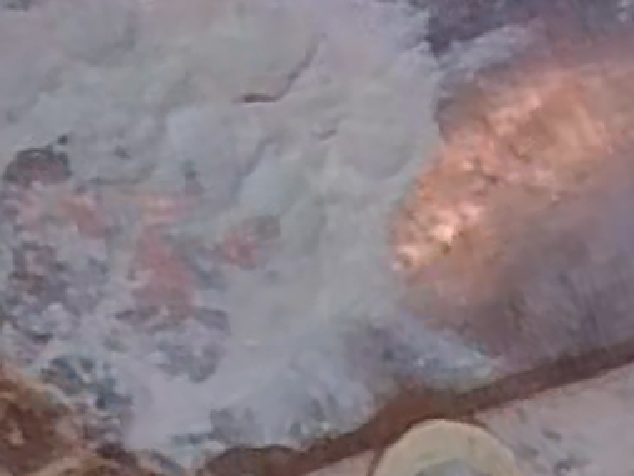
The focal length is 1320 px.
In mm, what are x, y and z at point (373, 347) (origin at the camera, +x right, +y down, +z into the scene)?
(25, 49, 591)

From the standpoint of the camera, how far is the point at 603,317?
1.995 ft

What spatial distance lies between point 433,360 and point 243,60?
0.185 metres

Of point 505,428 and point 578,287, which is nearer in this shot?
point 505,428

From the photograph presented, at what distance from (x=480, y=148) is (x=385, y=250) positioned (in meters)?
0.081

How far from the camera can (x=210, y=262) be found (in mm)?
618

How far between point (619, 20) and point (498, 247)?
0.493 feet

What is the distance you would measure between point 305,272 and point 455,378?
8.4cm

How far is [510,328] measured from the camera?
602mm

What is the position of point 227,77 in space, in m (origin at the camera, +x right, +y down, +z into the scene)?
(-0.045, -0.080, 0.660)

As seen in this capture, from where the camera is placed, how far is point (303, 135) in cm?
63.5

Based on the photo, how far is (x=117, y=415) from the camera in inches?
22.83

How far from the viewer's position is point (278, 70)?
25.89 inches

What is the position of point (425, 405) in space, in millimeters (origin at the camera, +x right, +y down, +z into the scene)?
(47, 73, 577)

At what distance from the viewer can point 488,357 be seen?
0.592 metres

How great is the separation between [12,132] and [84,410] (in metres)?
0.161

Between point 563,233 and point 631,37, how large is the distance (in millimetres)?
121

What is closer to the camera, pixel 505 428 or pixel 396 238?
pixel 505 428

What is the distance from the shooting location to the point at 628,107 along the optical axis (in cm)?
67.4

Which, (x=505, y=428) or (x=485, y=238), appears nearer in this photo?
(x=505, y=428)

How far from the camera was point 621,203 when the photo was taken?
64.5 centimetres
